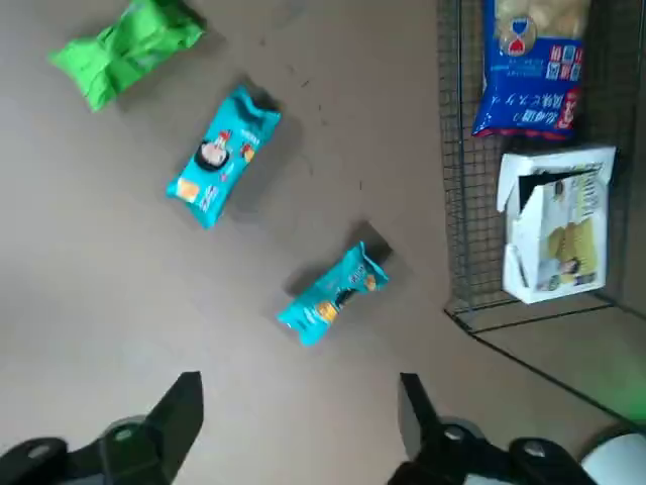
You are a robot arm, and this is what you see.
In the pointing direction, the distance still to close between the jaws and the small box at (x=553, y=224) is 10 inches.
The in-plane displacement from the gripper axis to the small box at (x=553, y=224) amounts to 9 inches right and 2 inches up.
